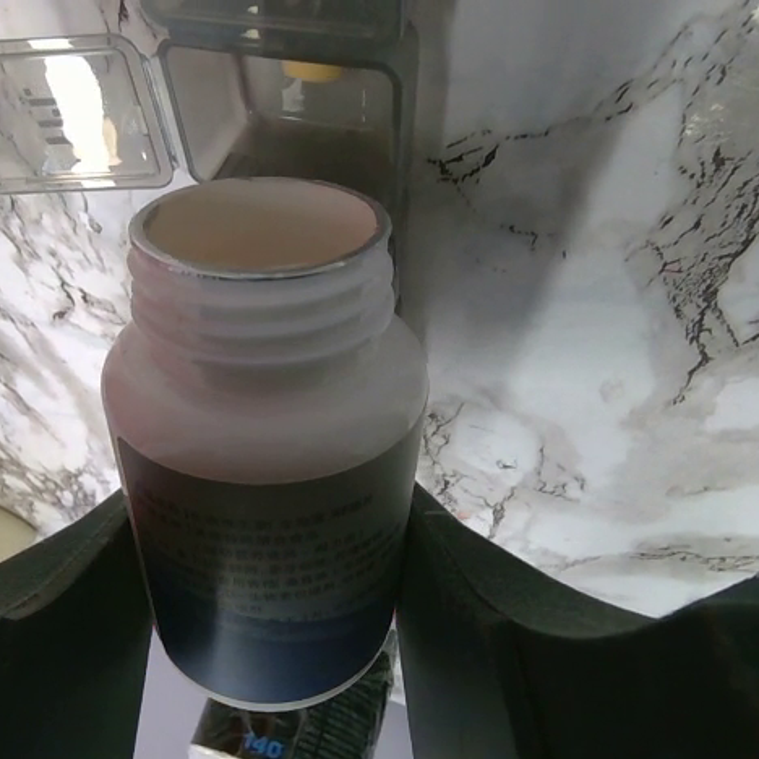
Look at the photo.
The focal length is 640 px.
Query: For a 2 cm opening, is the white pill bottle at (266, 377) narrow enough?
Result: No
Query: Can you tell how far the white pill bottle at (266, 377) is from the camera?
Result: About 0.081 m.
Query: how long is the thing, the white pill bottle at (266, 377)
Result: 0.087 m or so.
